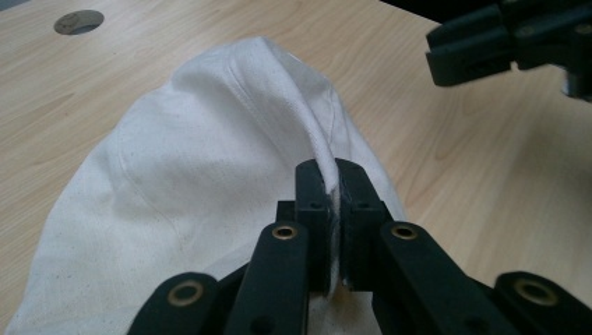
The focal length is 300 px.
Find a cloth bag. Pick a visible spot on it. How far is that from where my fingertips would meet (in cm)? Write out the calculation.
Where the fingertips would meet: pixel (322, 187), depth: about 11.4 cm
Cloth bag: pixel (164, 211), depth: about 17.5 cm
Ahead = object depth - fingertip depth = 17.5 - 11.4 = 6.1 cm
Right of the fingertips: about -8.6 cm
Down from the fingertips: about 1.8 cm
Total distance = sqrt(ahead^2 + right^2 + down^2) = sqrt(6.1^2 + (-8.6)^2 + 1.8^2) = 10.7 cm
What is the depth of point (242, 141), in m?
0.169
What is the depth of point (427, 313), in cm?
5.0
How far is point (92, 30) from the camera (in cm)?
31.7
